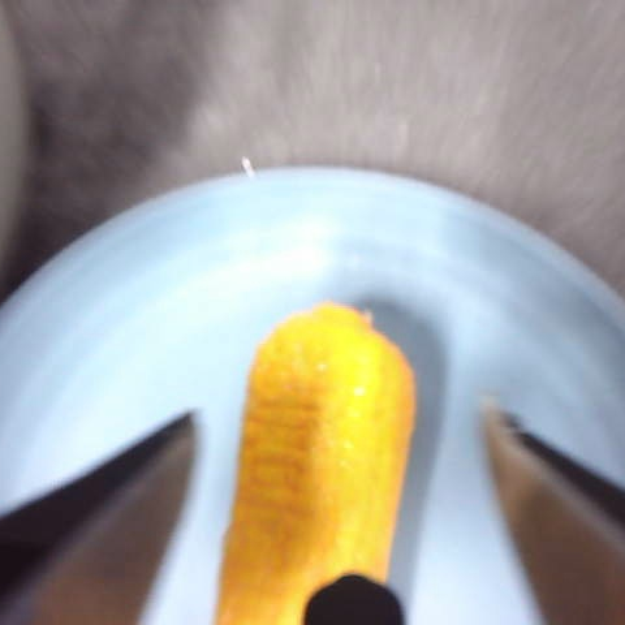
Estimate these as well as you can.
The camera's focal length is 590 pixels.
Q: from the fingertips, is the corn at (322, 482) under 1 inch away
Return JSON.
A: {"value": true}
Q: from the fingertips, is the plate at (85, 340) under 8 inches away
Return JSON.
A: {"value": true}
